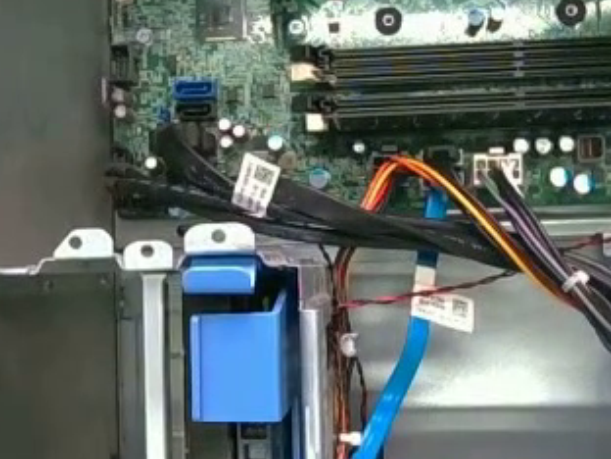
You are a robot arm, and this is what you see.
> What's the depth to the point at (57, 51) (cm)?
Looks like 26.3 centimetres.
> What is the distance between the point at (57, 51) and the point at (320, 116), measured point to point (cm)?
approx 10.2 centimetres
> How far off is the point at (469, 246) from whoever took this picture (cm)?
Roughly 27.2 centimetres.
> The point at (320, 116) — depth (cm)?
Roughly 30.9 centimetres from the viewpoint.
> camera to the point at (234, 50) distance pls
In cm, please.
33.5 centimetres.
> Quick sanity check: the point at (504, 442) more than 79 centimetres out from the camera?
nope
